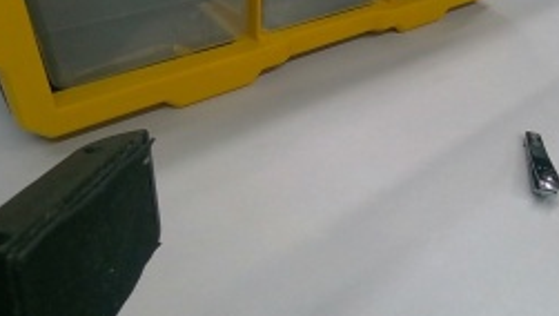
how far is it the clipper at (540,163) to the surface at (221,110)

Approximately 18.2 centimetres.

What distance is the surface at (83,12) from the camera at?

Approximately 23.7 centimetres.

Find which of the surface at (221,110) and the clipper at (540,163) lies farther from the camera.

The surface at (221,110).

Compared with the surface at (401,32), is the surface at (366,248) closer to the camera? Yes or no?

Yes.

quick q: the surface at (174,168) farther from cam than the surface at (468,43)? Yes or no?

No.

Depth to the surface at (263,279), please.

Approximately 20.7 centimetres.

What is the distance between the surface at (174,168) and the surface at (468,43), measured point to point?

Approximately 25.1 centimetres.

